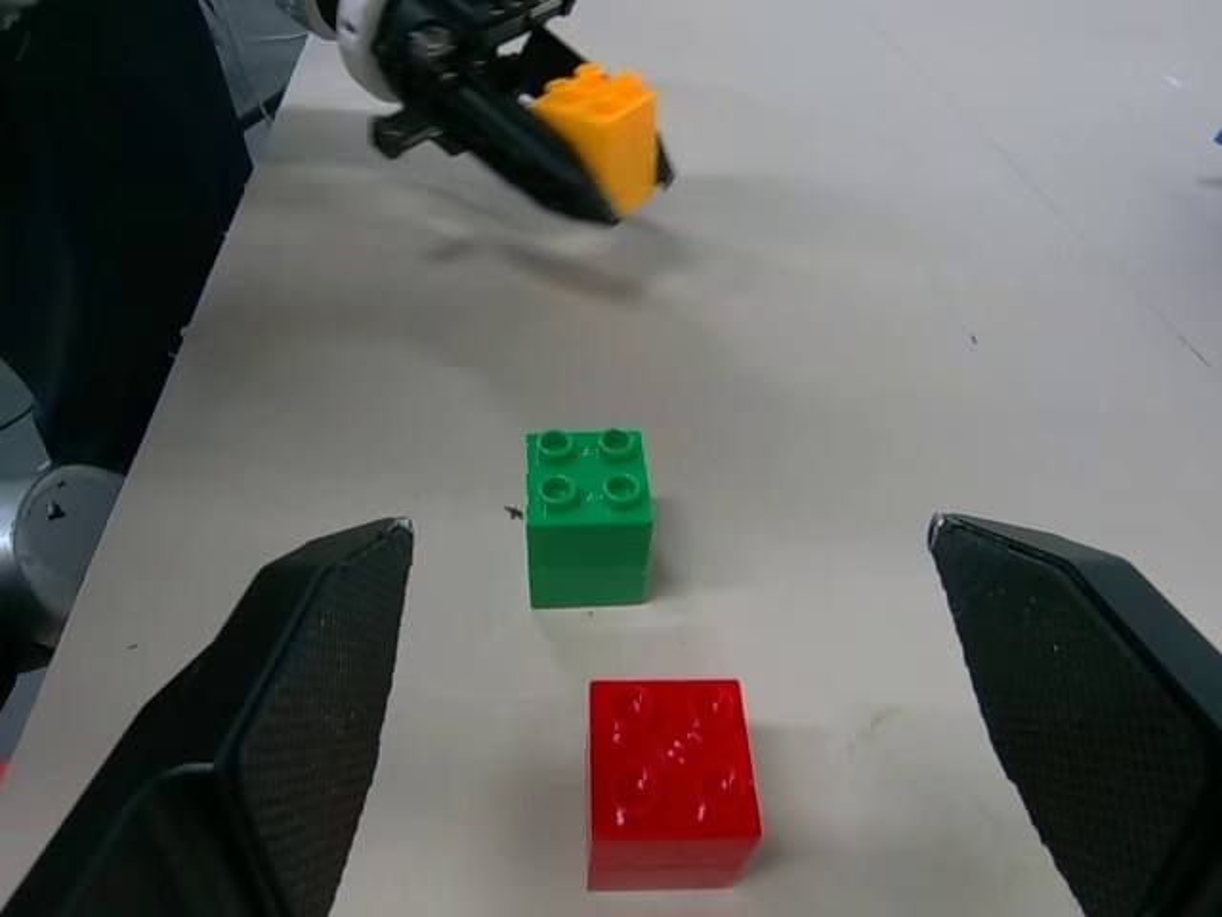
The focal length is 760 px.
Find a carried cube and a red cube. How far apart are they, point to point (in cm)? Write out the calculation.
Carried cube: at (598, 138), depth ≈ 26.5 cm
Red cube: at (673, 782), depth ≈ 13.8 cm
Gap in the image plane ≈ 17.2 cm
Depth gap = 26.5 - 13.8 = 12.7 cm
Straight-line distance = √(gap in the image plane² + depth gap²) = √(17.2² + 12.7²) = 21.4 cm
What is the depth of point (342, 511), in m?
0.215
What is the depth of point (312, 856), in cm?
6.8
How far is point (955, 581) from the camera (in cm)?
9.7
